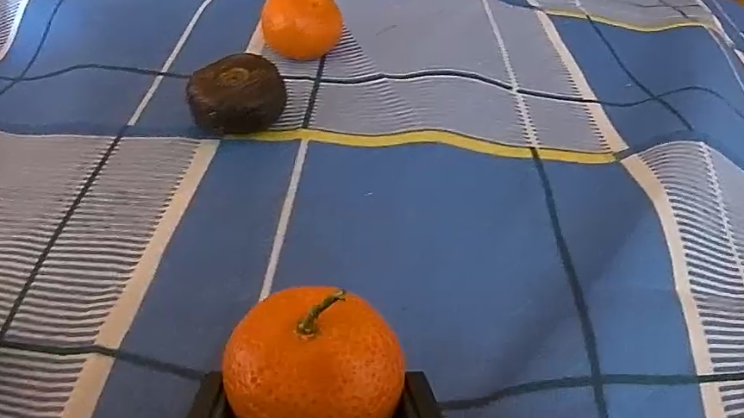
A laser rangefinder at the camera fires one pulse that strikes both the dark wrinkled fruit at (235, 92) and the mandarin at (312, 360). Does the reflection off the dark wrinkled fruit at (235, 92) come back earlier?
no
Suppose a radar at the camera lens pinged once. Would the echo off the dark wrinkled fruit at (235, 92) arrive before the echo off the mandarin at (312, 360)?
no
